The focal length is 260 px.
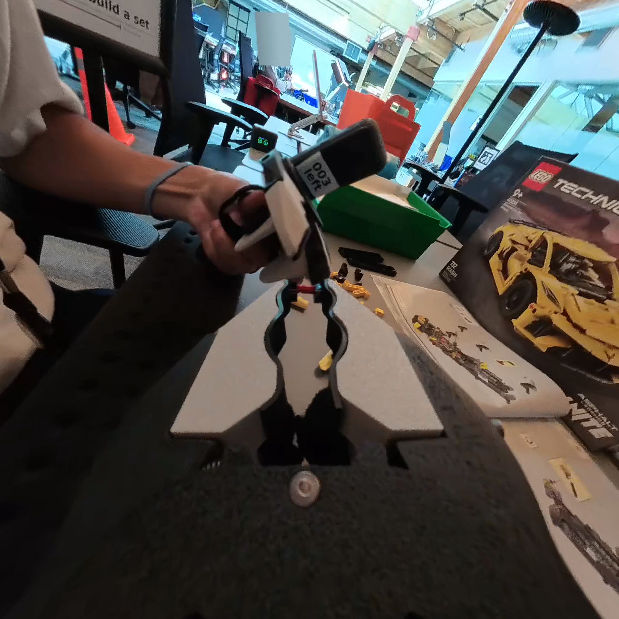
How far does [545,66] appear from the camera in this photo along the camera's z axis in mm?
4295

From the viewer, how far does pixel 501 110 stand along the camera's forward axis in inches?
192.51

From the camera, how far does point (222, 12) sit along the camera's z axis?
14.853ft

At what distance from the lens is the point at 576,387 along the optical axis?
352 millimetres

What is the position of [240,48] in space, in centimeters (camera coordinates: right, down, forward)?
(-63.9, -242.7, 241.2)

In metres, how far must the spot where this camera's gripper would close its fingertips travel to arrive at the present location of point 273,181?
0.079

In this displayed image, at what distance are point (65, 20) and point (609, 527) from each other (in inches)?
34.48

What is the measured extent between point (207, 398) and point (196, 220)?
23.1 cm

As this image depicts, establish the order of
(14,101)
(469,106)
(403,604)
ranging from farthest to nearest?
(469,106) → (14,101) → (403,604)

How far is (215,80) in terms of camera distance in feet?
15.040

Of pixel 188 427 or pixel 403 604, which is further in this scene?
pixel 188 427

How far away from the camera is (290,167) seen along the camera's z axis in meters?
0.227

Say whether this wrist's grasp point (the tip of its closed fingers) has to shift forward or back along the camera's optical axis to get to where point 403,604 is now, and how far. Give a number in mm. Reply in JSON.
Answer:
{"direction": "back", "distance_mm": 115}

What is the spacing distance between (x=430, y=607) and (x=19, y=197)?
485 millimetres

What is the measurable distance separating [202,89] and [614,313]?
5.598 feet

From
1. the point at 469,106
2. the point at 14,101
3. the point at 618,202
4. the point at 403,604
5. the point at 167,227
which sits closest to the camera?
the point at 403,604

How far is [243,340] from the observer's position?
0.299ft

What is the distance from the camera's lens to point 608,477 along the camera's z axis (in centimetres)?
30.6

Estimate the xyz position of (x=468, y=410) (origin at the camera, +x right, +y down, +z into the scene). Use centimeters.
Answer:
(4.2, 2.7, 6.8)

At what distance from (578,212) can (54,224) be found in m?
0.706

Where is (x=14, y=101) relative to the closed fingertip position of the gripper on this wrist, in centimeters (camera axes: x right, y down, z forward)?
(-27.4, -17.9, 8.9)

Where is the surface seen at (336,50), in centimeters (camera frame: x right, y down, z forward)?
(51.6, -497.5, 498.2)

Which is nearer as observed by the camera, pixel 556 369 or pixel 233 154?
pixel 556 369

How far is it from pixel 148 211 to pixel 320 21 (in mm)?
6656

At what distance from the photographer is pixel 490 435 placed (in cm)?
6.3

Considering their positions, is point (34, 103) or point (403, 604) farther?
point (34, 103)

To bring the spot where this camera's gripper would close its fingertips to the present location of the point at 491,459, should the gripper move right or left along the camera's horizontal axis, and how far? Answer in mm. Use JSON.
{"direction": "right", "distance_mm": 41}
